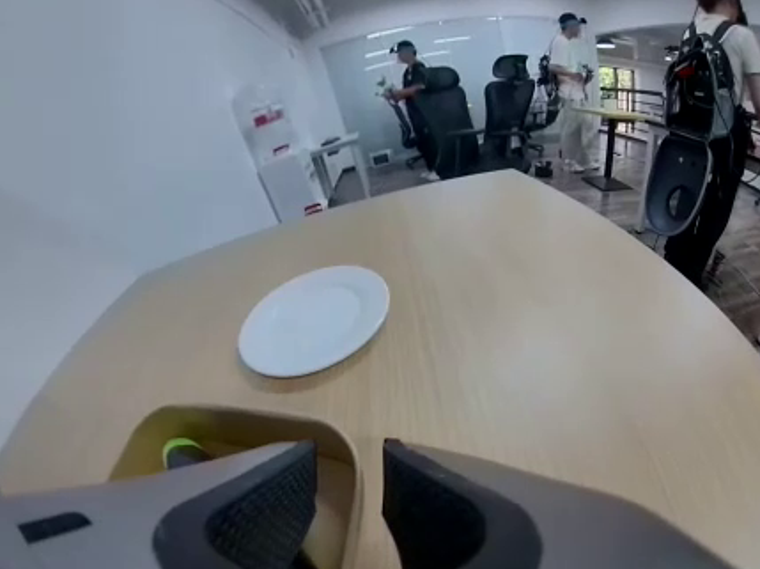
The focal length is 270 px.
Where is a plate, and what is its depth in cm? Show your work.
Location: (314, 319)
Edges: (239, 358), (385, 285)
Span in the image = √((385 - 239)² + (358 - 285)²) = 163 px
Physical span ≈ 15.1 cm
Distance = focal length · physical span / span in the image = 270 · 15.1 / 163 = 25.0 cm
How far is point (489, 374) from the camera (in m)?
0.160
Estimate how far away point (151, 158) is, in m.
0.717
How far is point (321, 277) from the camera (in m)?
0.300
